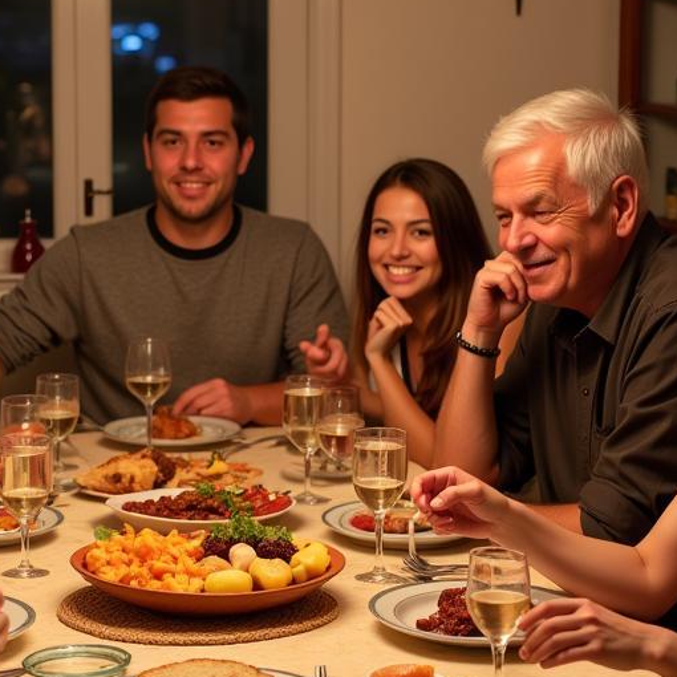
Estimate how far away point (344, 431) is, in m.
2.559
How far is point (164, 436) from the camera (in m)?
3.182
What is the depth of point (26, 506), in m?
2.123
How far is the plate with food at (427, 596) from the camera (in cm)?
195.6
